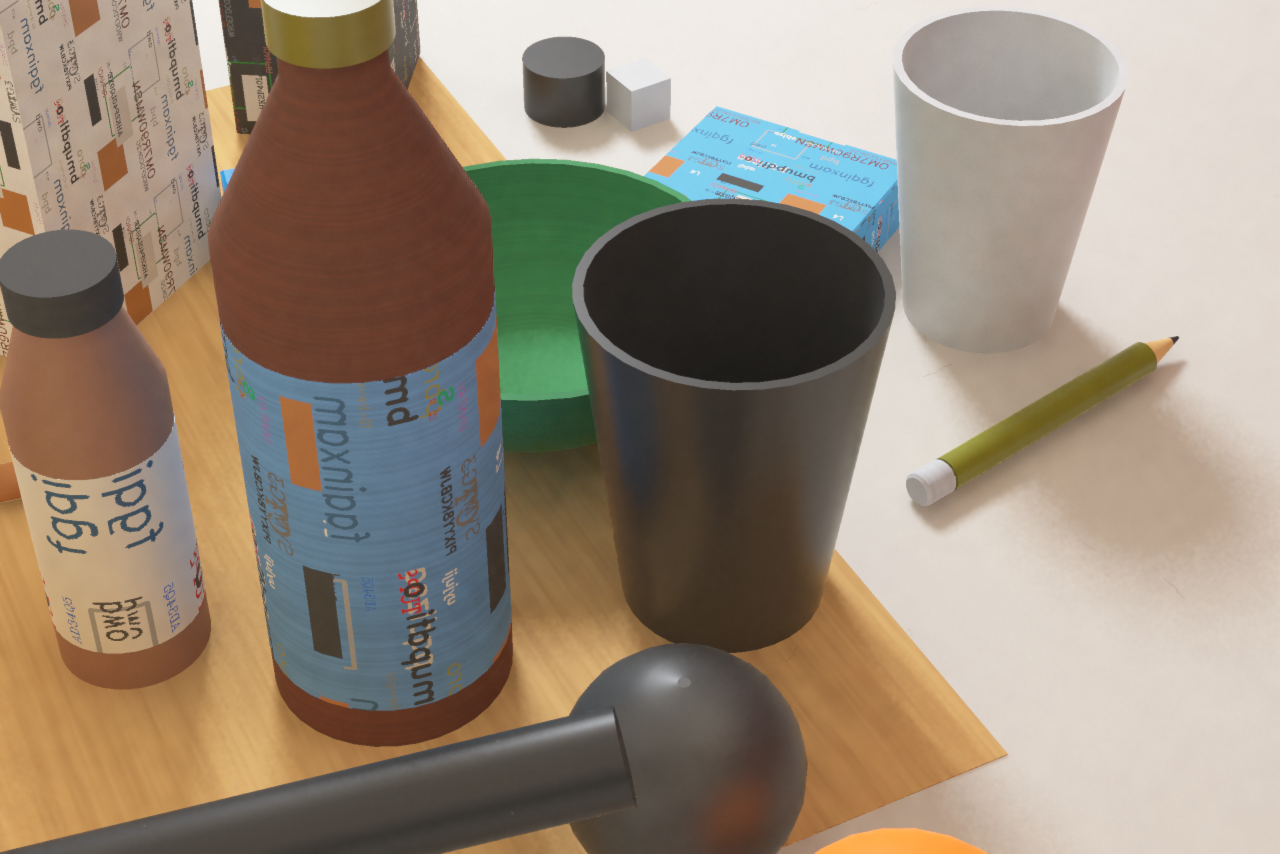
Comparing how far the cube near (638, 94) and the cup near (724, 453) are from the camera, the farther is the cube.
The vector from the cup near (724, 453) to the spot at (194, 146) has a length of 0.277 metres.
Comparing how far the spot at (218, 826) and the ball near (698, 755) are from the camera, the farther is the ball near (698, 755).
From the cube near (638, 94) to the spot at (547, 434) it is 0.229 metres.
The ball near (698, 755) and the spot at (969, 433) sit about 0.223 metres from each other.
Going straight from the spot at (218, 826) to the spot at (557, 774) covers 0.071 metres.
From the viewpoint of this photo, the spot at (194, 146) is 0.747 metres away.
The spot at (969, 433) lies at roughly 0.705 metres from the camera.
